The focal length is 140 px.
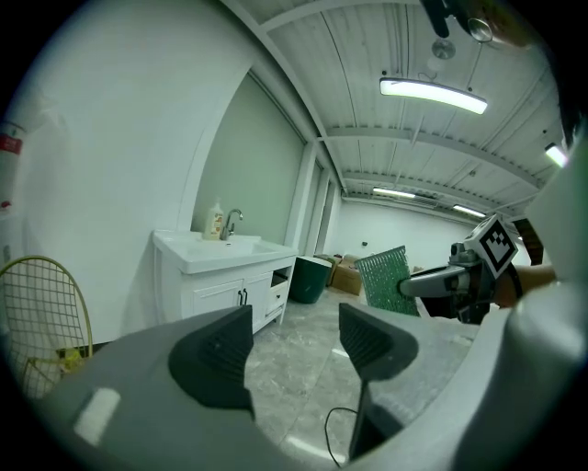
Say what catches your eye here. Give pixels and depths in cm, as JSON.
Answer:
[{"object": "scrubber", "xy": [387, 280], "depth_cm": 19.2}]

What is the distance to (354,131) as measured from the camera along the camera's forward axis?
1937 millimetres

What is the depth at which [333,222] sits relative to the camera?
4.20m

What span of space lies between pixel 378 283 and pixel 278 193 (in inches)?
73.72

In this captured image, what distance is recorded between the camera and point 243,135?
45.68 inches

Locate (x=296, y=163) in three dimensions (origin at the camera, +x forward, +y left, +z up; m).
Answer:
(2.141, -0.018, 1.209)

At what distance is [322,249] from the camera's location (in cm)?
366.9

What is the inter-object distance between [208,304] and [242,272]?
231 millimetres

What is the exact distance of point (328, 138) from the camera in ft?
7.12

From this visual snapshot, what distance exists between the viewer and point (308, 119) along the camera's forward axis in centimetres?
179.9

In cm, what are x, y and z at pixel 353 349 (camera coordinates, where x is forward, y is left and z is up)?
(6.8, -3.6, -7.0)

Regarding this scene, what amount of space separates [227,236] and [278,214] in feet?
3.46

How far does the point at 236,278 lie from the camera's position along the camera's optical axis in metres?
0.67

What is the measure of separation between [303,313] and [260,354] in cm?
79.9

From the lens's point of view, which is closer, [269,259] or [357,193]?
[269,259]

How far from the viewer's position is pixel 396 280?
0.19m

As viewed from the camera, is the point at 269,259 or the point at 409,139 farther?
the point at 409,139

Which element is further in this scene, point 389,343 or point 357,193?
point 357,193
